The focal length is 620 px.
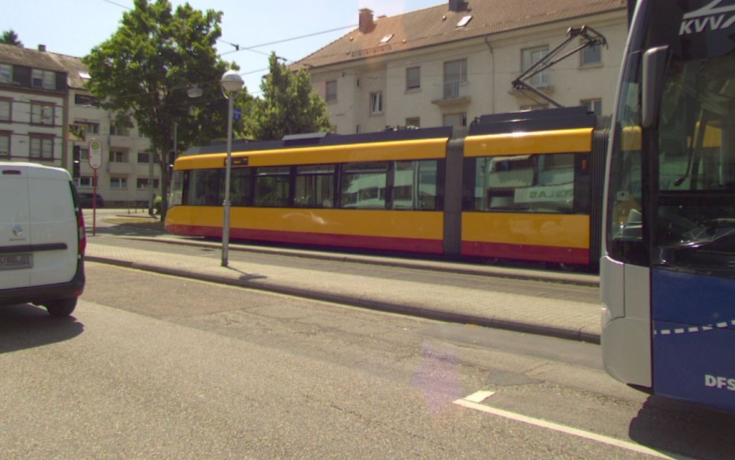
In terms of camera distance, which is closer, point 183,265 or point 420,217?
point 183,265

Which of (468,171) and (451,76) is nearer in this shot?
(468,171)

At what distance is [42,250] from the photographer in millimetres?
6078

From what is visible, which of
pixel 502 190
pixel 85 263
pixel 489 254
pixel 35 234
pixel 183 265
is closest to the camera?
pixel 35 234

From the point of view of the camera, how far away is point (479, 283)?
11408 mm

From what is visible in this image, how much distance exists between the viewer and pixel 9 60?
58718 millimetres

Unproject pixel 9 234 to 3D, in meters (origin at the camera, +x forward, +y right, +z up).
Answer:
(5.87, -3.46, -0.05)

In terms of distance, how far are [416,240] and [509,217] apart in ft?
8.25

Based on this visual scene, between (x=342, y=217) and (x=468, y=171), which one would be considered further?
(x=342, y=217)

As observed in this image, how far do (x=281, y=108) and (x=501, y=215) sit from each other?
13592mm

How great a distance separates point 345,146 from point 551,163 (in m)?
5.35

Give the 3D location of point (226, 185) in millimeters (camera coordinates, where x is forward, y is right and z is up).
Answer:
(11921, -2744, 838)

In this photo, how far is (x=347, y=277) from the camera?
1090 cm

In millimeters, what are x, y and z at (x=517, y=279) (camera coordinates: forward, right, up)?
(12101, 2839, -892)

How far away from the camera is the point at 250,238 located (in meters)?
19.1

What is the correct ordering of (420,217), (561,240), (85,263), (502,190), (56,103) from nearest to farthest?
(85,263) < (561,240) < (420,217) < (502,190) < (56,103)

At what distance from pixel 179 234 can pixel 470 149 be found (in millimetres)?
11740

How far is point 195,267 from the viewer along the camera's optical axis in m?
11.5

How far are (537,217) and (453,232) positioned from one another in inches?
83.4

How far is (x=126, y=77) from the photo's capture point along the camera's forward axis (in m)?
27.9

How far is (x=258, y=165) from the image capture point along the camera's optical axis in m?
19.0

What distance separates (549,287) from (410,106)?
26152mm

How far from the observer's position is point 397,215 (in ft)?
51.2
